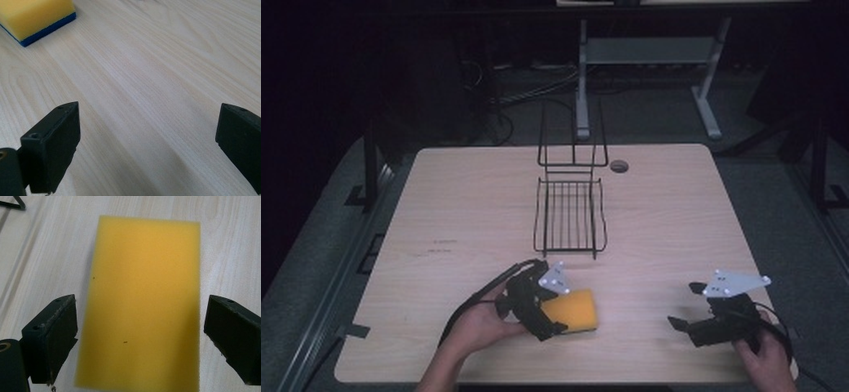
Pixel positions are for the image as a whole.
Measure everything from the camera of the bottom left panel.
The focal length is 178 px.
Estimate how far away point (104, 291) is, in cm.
11.0
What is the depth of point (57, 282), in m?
0.148
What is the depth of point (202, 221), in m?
0.158
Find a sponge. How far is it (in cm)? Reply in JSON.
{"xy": [142, 302], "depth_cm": 10.8}
